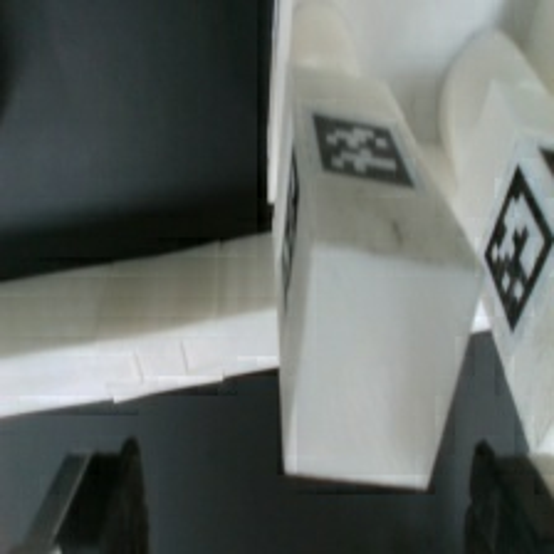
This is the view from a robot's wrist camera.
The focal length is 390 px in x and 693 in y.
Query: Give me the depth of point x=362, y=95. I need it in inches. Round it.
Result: 4 in
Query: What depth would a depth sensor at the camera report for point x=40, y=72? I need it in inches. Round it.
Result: 6 in
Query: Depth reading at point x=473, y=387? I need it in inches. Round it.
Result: 9 in
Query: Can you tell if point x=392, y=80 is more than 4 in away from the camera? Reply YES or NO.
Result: YES
